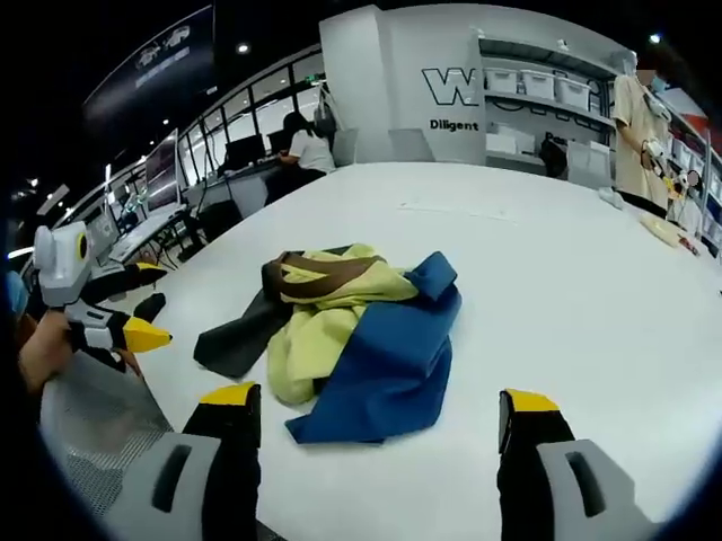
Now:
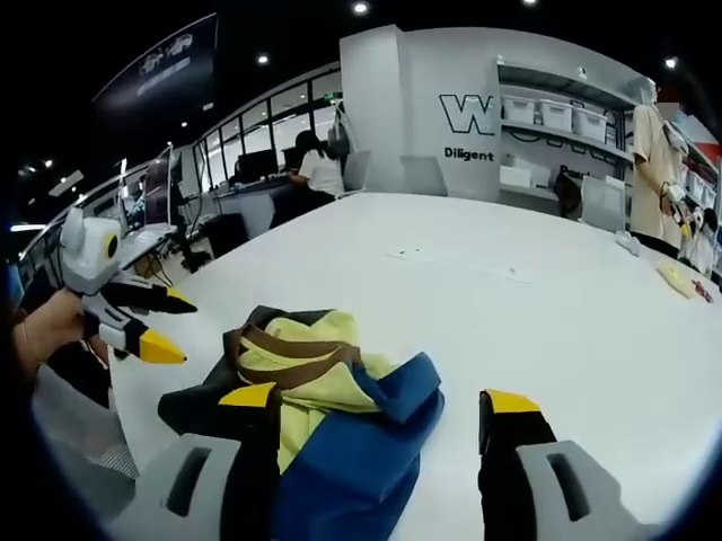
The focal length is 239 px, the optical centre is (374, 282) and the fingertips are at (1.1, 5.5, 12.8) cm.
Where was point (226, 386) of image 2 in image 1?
[266, 312]
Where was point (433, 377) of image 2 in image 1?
[450, 269]
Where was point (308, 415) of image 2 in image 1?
[352, 310]
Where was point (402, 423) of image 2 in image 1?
[435, 300]
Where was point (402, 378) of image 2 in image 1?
[428, 265]
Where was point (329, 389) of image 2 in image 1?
[371, 280]
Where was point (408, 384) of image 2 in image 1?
[435, 269]
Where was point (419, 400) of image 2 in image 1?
[444, 282]
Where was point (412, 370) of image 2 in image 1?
[434, 262]
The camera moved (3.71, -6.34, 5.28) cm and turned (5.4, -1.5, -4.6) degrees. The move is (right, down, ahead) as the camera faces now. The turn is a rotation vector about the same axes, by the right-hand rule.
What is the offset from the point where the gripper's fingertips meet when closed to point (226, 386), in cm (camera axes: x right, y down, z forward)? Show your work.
In image 1: (266, 312)
Lens distortion: too large to triangulate
Depth ~ 20.8 cm
Right of the camera ~ -16.4 cm
Down from the camera ~ 11.4 cm
Offset = (right, down, depth) - fingertips = (-16.4, 11.4, 20.8) - (1.1, 5.5, 12.8) = (-17.5, 5.9, 8.0) cm
Would closing now pinch that exact spot? no
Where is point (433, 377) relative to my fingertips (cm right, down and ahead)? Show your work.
In image 1: (450, 269)
Lens distortion: too large to triangulate
Depth ~ 18.0 cm
Right of the camera ~ 4.8 cm
Down from the camera ~ 7.7 cm
Offset = (right, down, depth) - fingertips = (4.8, 7.7, 18.0) - (1.1, 5.5, 12.8) = (3.7, 2.2, 5.2) cm
Would closing now pinch that exact spot? no
